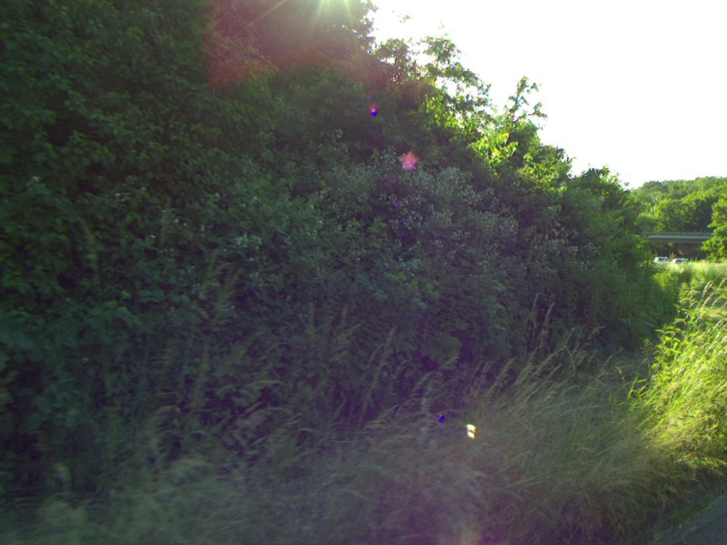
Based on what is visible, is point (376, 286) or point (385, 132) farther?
point (385, 132)

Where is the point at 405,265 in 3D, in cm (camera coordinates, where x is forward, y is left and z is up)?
(828, -52, 8)

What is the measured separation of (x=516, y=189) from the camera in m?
12.3

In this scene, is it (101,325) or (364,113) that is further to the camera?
(364,113)

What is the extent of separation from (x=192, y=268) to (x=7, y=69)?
7.41ft

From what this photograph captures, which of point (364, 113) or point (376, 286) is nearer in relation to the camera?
point (376, 286)

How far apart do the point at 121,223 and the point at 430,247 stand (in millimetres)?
4073

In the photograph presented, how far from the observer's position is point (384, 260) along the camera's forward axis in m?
8.16

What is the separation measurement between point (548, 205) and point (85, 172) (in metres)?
7.45

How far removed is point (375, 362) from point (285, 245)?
4.89 feet

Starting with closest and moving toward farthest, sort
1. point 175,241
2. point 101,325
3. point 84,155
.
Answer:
point 101,325 → point 84,155 → point 175,241

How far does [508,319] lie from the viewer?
27.8 feet

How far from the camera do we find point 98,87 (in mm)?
6862

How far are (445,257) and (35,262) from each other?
16.3ft

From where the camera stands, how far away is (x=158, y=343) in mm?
5971

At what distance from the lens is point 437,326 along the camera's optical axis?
8.15 metres

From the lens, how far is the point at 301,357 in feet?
21.6

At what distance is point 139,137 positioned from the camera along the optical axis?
663 cm

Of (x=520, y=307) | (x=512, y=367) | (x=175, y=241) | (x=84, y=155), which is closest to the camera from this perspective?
(x=84, y=155)

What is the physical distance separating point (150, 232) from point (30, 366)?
180 centimetres

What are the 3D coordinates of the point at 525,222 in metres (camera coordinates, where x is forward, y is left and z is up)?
(11.63, -2.80, 0.82)

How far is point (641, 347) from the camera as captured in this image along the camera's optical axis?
38.3 ft

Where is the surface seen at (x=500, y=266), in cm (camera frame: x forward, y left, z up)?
(967, -195, 8)
